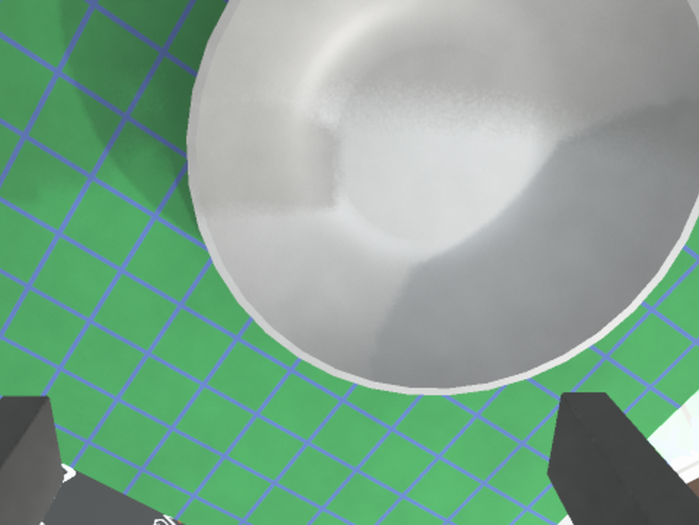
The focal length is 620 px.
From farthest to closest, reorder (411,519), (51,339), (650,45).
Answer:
(411,519), (51,339), (650,45)

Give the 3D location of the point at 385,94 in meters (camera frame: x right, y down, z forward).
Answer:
(0.013, -0.062, 0.229)

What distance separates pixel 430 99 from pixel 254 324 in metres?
0.118

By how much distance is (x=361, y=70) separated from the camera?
225mm

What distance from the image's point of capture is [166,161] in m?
0.237

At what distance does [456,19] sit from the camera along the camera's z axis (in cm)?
22.1

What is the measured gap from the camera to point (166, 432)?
11.08 inches

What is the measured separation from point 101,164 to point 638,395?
0.256m

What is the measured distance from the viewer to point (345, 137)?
0.234 metres

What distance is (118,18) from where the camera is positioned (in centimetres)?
21.7

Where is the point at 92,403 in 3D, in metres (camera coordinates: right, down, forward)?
(-0.116, 0.064, 0.274)

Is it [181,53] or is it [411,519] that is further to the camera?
[411,519]

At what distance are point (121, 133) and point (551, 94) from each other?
0.534ft

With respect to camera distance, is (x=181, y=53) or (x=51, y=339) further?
(x=51, y=339)

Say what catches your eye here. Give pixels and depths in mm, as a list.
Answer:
- bowl (450, 175): 242 mm

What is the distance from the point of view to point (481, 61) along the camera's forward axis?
227 millimetres

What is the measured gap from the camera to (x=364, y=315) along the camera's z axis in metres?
0.245

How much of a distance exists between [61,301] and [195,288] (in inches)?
2.24
